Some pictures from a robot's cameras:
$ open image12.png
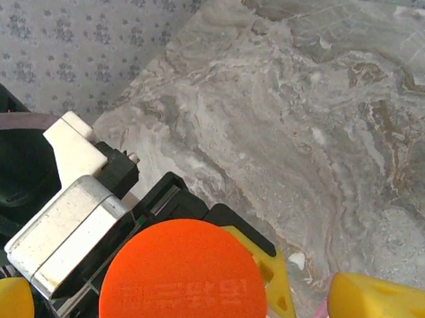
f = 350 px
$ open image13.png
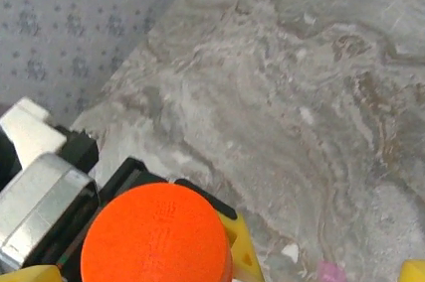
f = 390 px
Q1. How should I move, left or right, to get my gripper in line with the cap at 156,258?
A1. Left

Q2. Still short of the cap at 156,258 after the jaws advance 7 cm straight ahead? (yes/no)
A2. No

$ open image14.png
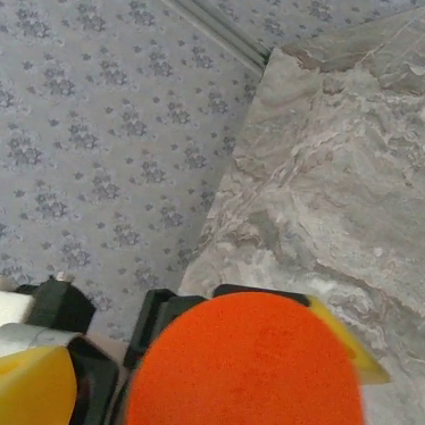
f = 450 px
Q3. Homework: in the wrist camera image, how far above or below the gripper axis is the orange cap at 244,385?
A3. Down by 0.4 cm

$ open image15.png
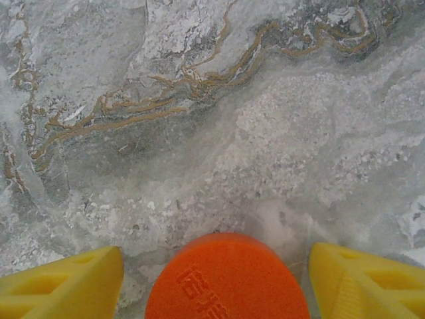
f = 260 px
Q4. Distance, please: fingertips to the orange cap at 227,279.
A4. 1.5 cm

